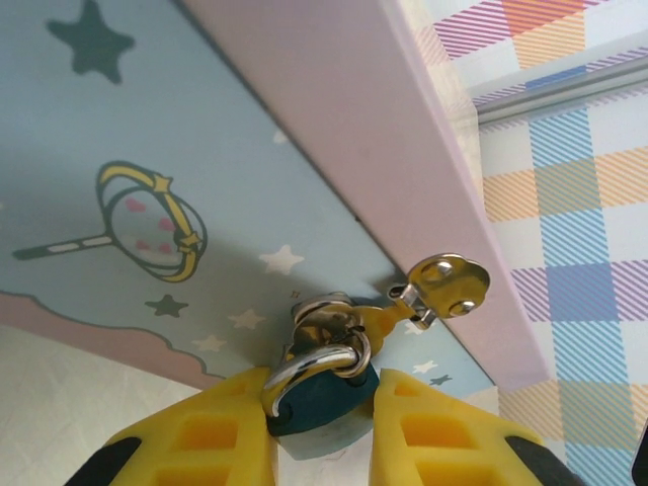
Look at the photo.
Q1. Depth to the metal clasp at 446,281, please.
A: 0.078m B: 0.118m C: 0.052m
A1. A

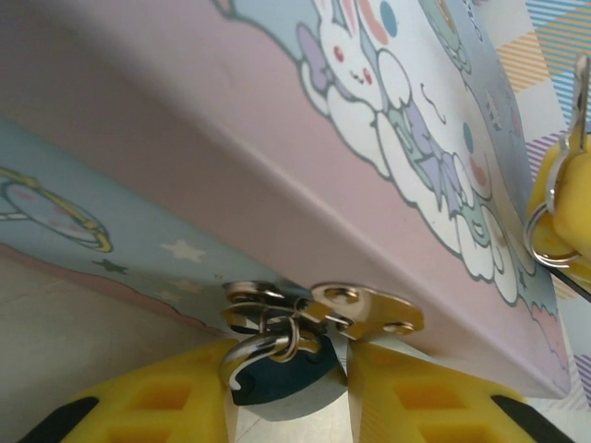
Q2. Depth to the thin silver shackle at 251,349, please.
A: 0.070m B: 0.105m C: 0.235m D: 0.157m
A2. A

